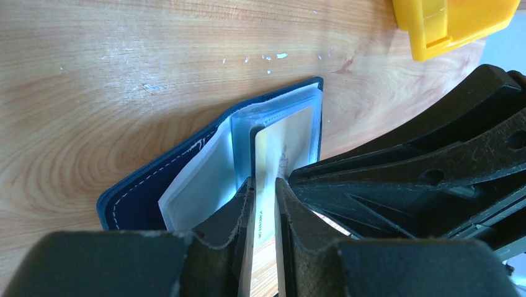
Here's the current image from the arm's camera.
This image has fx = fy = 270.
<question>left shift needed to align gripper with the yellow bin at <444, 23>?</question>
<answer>No</answer>
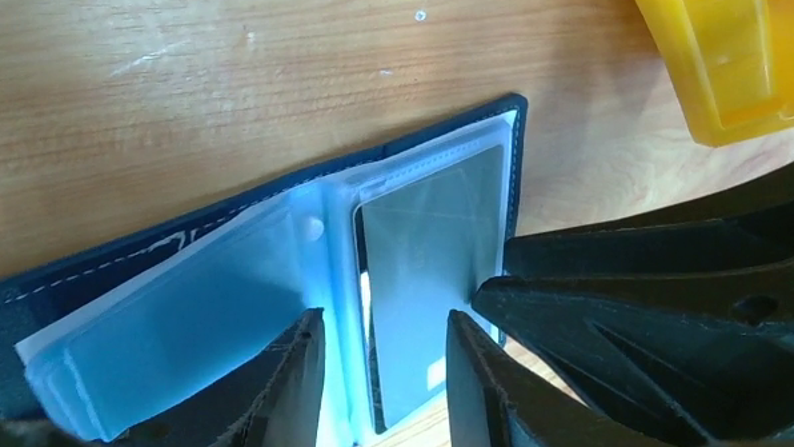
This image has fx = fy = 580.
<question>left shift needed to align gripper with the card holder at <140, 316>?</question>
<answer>Yes</answer>
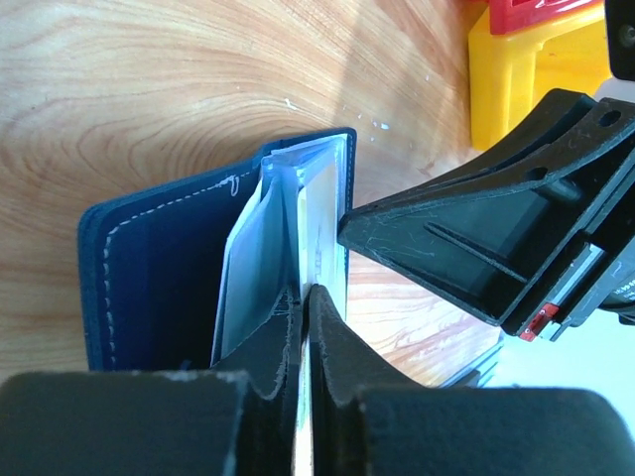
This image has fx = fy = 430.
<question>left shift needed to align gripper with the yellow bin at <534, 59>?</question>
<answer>No</answer>
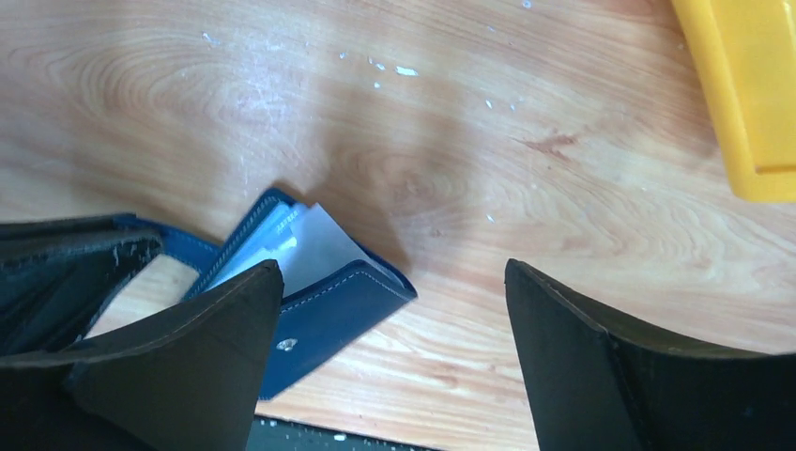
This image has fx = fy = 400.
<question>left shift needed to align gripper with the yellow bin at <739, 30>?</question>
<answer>No</answer>
